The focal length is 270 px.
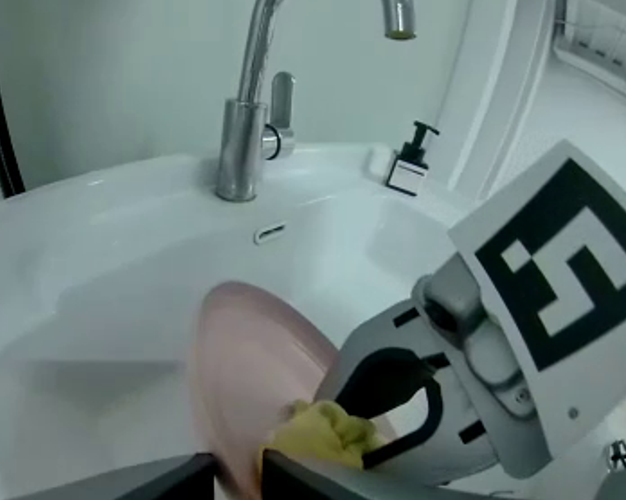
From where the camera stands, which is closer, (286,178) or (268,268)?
(268,268)

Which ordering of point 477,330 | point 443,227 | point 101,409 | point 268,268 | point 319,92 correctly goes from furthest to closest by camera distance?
point 319,92
point 443,227
point 268,268
point 101,409
point 477,330

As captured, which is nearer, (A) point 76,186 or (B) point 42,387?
(B) point 42,387

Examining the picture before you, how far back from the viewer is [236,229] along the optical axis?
0.271m

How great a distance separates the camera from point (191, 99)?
409 mm

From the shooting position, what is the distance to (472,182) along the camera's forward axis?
1583 millimetres

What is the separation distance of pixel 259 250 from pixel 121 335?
0.173 meters

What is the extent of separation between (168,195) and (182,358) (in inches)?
7.14

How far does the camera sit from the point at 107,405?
16.6cm

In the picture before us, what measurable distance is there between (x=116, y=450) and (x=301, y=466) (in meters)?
0.192

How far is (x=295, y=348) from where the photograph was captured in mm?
190

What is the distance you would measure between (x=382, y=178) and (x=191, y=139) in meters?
0.397

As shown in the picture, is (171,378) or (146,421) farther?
(171,378)

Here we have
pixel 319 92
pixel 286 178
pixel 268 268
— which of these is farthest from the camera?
pixel 319 92

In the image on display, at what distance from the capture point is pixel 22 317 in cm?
11.9

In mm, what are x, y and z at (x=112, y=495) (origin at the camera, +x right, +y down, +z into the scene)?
(-48, 61, 38)

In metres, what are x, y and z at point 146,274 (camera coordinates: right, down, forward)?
(-0.137, 0.016, 0.198)

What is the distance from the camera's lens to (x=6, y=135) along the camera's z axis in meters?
0.207

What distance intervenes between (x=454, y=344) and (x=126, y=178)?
0.972 feet

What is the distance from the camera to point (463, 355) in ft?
0.396

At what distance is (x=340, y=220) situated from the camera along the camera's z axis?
43.1 cm

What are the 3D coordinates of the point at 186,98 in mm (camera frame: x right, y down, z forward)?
(-187, -257, 400)

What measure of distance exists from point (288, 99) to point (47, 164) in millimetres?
332
